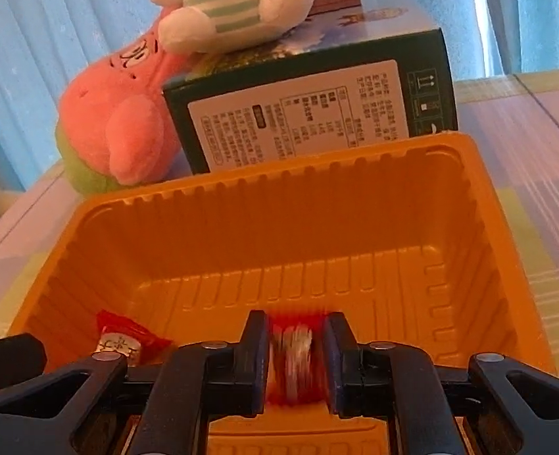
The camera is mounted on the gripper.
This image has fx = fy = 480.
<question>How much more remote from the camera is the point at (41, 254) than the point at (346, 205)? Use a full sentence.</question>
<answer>Taking the point at (346, 205) as the reference, the point at (41, 254) is farther away by 148 millimeters.</answer>
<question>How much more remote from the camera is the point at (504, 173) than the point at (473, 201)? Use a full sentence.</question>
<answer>Taking the point at (473, 201) as the reference, the point at (504, 173) is farther away by 129 millimeters.</answer>
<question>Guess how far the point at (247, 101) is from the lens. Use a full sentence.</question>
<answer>The photo places the point at (247, 101) at a depth of 335 millimeters.</answer>
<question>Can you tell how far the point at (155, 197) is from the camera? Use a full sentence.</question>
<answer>Seen from the camera, the point at (155, 197) lies at a depth of 318 millimeters.</answer>
